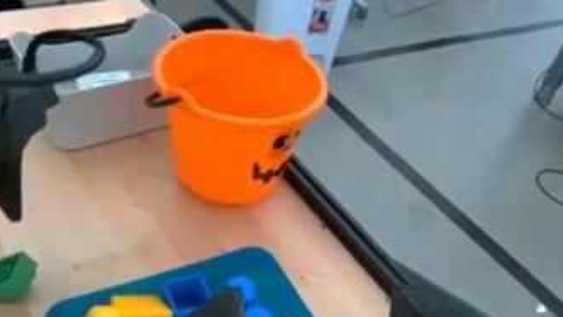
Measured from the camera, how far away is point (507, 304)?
1677mm

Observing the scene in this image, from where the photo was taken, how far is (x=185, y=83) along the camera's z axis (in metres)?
0.58

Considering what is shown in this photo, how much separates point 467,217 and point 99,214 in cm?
165.6

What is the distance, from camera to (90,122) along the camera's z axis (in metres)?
0.59

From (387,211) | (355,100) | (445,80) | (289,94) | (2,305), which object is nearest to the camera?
(2,305)

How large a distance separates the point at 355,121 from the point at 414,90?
0.44m

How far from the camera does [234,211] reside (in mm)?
575

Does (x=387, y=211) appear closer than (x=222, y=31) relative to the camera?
No

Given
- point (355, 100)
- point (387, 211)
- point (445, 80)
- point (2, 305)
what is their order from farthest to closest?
point (445, 80) → point (355, 100) → point (387, 211) → point (2, 305)

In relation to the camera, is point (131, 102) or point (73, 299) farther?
point (131, 102)

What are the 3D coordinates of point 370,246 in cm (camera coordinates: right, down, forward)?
(8.9, 8.9, 54.9)

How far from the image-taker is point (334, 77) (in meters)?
2.55

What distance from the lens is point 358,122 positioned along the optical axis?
2.29 m

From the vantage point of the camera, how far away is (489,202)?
204.5 centimetres

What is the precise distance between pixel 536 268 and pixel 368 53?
1.37 meters

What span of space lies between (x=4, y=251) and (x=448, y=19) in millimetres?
3168

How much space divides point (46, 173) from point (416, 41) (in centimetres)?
266.0

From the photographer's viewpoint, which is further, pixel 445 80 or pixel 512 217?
pixel 445 80

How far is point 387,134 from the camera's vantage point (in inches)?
89.27

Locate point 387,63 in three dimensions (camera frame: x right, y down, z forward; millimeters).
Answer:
(512, -455, 2737)

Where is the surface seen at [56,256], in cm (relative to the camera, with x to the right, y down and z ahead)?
(-20.6, 9.0, 48.7)

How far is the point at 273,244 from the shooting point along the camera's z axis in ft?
1.79

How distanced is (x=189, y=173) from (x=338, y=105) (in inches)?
73.05
